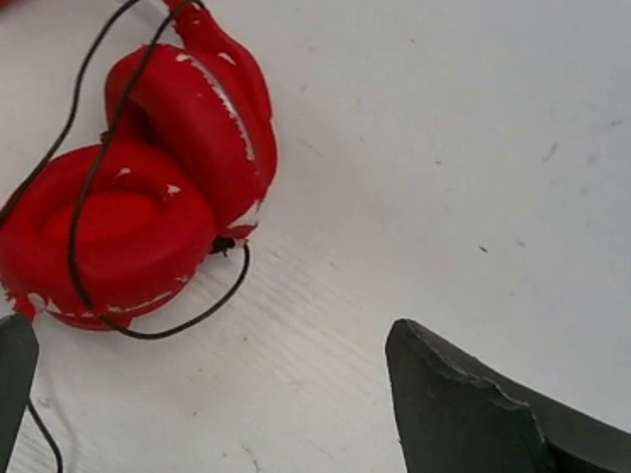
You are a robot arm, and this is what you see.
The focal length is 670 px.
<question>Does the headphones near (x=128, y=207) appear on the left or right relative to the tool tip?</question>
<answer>left</answer>
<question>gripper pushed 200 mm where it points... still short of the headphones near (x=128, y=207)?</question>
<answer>nope</answer>
